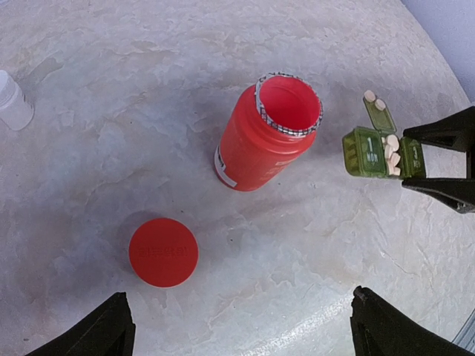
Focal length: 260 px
Question: From the camera's view, does the small white bottle @ (17, 111) sit to the right or to the left of the red plastic bottle @ (276, 118)?
Answer: left

Question: is the red plastic bottle @ (276, 118) more than 3 in across
Answer: nope

